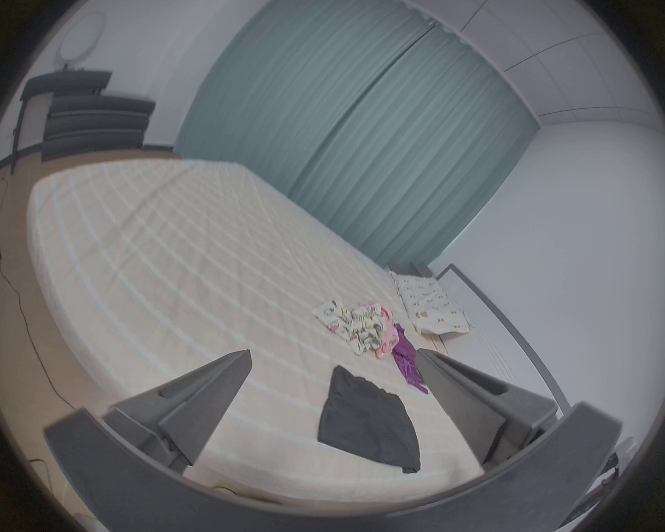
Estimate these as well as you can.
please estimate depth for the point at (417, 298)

121.2 centimetres.

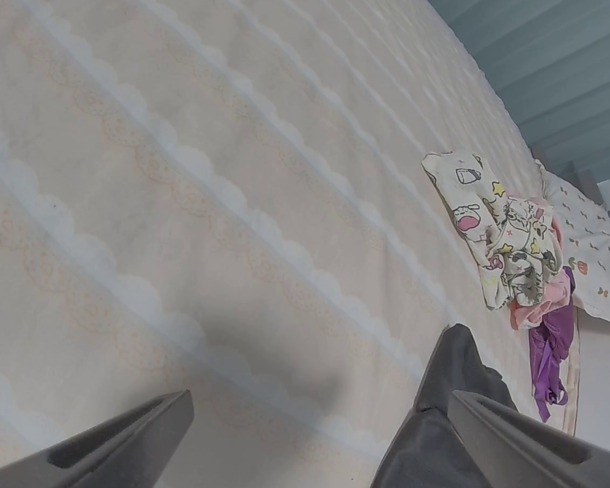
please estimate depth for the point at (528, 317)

35.7 centimetres.

